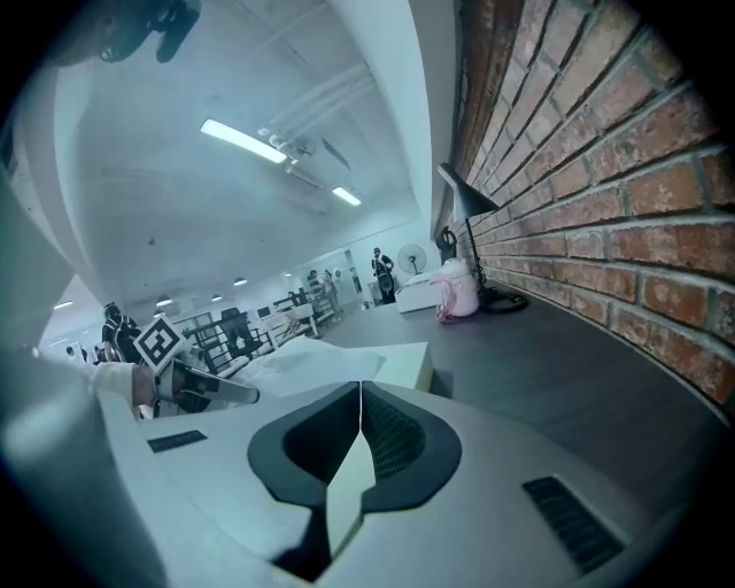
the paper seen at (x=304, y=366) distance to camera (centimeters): 27.5
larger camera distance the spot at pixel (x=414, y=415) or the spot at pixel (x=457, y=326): spot at pixel (x=457, y=326)
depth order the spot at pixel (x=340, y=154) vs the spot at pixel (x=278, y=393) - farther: spot at pixel (x=340, y=154)
